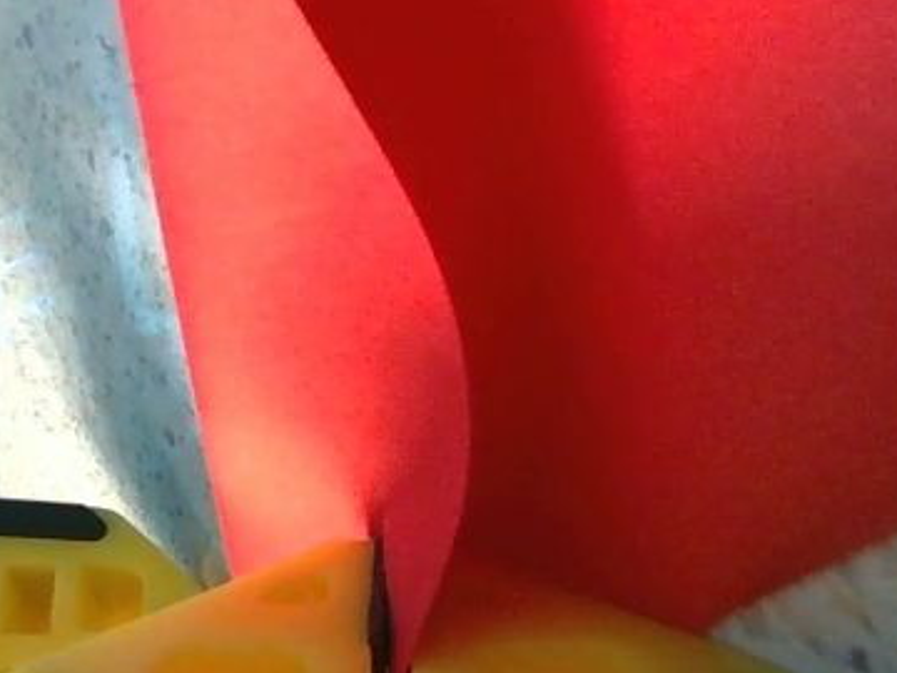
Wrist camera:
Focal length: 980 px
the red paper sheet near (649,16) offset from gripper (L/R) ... right: 15 mm
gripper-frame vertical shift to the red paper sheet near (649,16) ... up: 57 mm
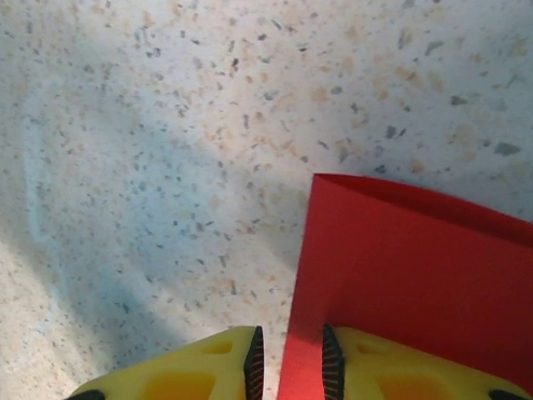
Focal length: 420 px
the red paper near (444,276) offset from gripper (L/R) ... right: 25 mm
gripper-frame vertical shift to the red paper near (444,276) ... up: 28 mm
